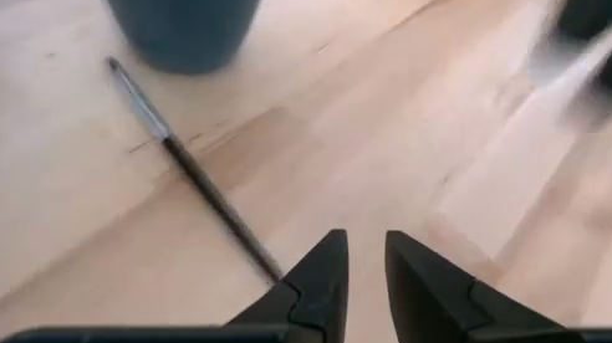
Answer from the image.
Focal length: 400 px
Report the distance the thin dark paintbrush @ <185, 165> lies ahead of the fingertips along the gripper's heading. Roughly is fine.
=> 8 centimetres.
In which direction and by how much should the end effector translate sideways to align with the thin dark paintbrush @ <185, 165>? Roughly is fine.
=> Left: 8 centimetres.
